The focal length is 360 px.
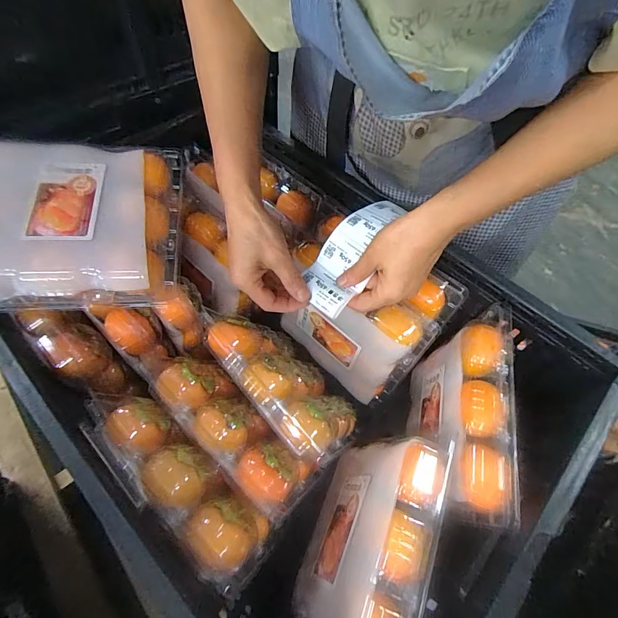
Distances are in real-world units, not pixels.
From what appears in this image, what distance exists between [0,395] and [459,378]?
3.590ft

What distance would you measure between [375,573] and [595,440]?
0.684ft

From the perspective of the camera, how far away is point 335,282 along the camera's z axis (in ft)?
1.24

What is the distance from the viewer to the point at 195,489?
0.31 meters

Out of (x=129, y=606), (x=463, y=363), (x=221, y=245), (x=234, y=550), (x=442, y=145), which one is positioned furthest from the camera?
(x=129, y=606)

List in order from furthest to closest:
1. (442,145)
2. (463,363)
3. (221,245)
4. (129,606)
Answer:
1. (129,606)
2. (221,245)
3. (463,363)
4. (442,145)

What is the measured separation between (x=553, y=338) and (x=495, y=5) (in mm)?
291

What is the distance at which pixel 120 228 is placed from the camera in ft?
1.14

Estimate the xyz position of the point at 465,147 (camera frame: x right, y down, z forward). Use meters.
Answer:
(0.143, -0.148, 0.330)

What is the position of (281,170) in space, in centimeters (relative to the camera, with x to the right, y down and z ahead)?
(-3.6, -18.4, 47.9)

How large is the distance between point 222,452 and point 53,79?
44.5 cm

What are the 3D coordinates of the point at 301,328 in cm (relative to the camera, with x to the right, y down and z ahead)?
(-1.0, 2.7, 50.1)

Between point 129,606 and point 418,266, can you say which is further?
point 129,606

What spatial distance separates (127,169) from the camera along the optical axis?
0.39m

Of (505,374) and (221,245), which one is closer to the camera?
(505,374)

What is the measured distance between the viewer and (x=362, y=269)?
0.34 meters

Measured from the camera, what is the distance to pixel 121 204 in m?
0.36

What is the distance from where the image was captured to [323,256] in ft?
1.27

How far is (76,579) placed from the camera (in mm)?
728

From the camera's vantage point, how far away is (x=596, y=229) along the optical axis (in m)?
1.51

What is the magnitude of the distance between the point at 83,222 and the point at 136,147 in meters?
0.12

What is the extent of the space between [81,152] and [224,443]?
0.34m

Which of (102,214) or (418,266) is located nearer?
(418,266)
